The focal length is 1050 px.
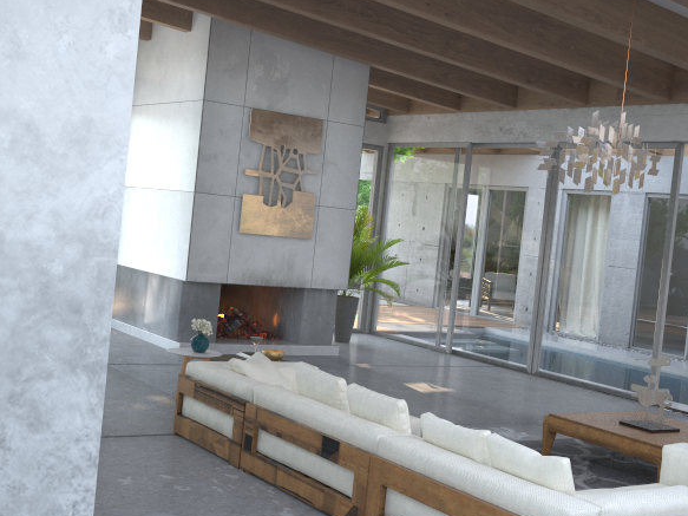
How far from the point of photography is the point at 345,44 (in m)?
11.2

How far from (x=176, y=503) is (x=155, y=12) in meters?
6.88

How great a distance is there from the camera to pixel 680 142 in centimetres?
1059

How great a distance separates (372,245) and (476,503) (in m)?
9.39

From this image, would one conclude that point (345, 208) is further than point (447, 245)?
No

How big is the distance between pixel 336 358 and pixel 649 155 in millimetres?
4130

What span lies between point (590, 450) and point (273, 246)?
4783 mm

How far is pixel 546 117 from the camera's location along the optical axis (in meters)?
12.1

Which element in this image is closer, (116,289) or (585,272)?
(585,272)

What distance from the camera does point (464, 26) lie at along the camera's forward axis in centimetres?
908

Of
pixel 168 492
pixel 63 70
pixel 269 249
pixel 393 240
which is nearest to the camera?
pixel 63 70

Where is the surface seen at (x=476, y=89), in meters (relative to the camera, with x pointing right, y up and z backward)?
(1.55, 1.98, -12.22)

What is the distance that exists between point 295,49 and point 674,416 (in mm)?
5579

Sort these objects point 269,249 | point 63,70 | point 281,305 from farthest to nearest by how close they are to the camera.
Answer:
point 281,305 → point 269,249 → point 63,70

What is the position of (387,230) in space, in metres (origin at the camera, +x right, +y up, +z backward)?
(0.62, 0.38, -14.79)

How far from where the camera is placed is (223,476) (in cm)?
625

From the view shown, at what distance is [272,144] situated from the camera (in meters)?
11.5

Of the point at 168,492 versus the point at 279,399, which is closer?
the point at 168,492

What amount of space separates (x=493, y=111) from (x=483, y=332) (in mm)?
2756

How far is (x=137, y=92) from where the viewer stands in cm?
1256

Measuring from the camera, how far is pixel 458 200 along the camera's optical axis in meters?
13.5

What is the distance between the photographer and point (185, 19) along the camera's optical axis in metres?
11.3

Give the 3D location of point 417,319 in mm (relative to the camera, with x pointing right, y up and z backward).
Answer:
(989, -827, -14082)
